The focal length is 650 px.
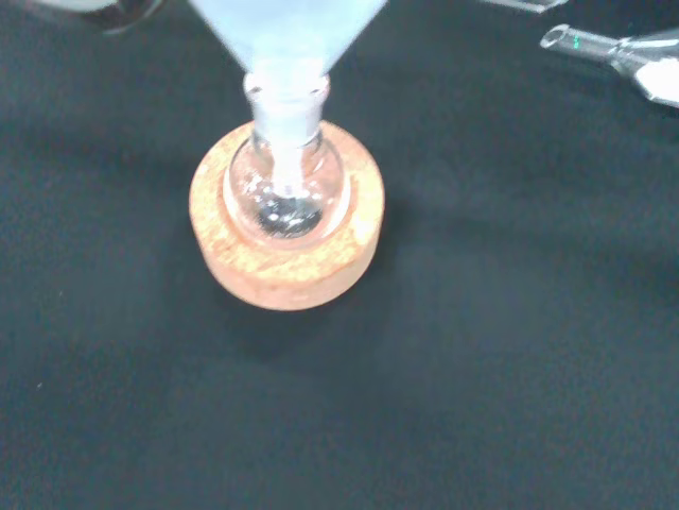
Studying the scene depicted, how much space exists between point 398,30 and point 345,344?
0.17 metres

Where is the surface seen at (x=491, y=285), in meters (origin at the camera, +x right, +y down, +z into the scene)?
(0.065, 0.013, 0.281)

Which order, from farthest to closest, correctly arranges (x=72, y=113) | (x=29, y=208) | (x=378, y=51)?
(x=378, y=51) → (x=72, y=113) → (x=29, y=208)

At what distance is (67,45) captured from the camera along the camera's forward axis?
0.32 meters

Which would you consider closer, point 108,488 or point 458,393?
point 108,488

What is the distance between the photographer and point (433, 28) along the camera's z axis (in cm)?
34.1

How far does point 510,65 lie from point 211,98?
0.498ft

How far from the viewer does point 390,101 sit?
1.049 feet

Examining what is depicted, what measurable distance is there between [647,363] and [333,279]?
0.14 metres

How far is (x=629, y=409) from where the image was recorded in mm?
261

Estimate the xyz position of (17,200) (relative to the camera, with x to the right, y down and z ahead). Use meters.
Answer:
(-0.142, -0.024, 0.286)

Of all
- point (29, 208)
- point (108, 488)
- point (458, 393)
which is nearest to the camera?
point (108, 488)

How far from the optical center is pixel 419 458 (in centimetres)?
24.9

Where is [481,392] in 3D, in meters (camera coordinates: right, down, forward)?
(0.056, 0.055, 0.261)

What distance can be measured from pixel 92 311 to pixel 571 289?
20.2cm

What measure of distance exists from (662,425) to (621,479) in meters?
0.03

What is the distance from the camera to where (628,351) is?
0.890 ft

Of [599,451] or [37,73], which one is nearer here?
[599,451]

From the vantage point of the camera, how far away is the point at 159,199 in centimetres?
29.0

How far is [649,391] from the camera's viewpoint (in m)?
0.26

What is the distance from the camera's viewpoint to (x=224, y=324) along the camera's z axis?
10.52 inches

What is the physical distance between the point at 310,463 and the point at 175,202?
0.13m

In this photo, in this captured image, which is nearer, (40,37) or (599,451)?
(599,451)
